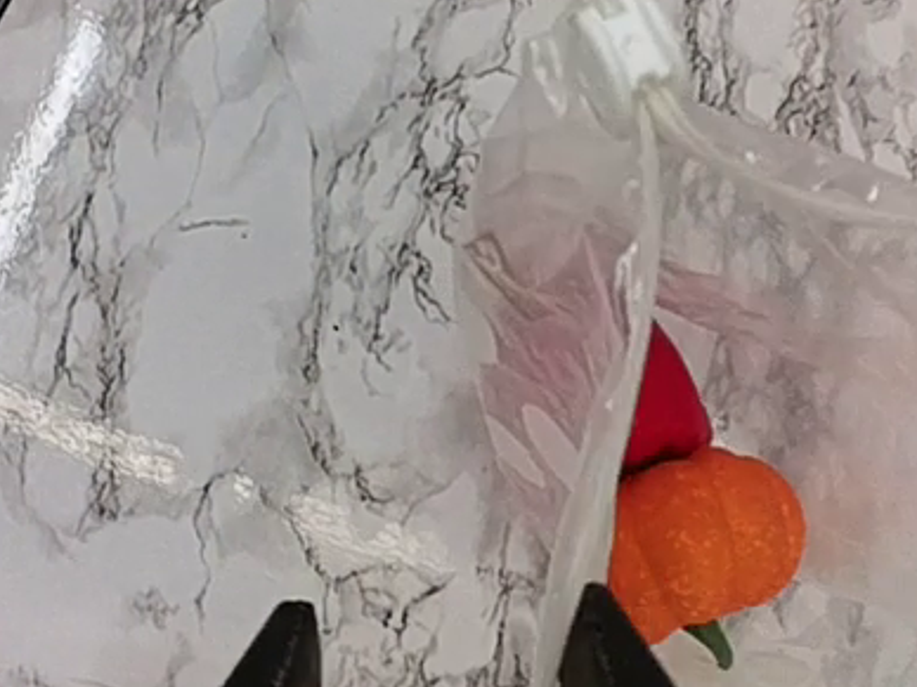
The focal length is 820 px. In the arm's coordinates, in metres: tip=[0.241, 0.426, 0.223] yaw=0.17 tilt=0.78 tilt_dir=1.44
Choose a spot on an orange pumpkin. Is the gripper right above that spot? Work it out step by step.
Orange pumpkin: at (703, 537)
Spot straight below the gripper: (268, 515)
Gap right in the image ≈ 0.122 m
Gap up in the image ≈ -0.006 m
Image right, in the arm's axes = (cos(yaw), sin(yaw)) = (cos(0.17), sin(0.17)) = (0.986, 0.169)
Image up, in the arm's axes = (-sin(yaw), cos(yaw)) = (-0.169, 0.986)
Move = gap right × image right + gap up × image up = 0.122 × (0.986, 0.169) + (-0.006) × (-0.169, 0.986) = (0.121, 0.015) m
New position = tip + move = (0.241, 0.426) + (0.121, 0.015) = (0.362, 0.441) m
Length of the move = √(0.121² + 0.015²) = 0.122 m
Lined up (within 0.02 m)? 0.122 ≥ 0.02, so no
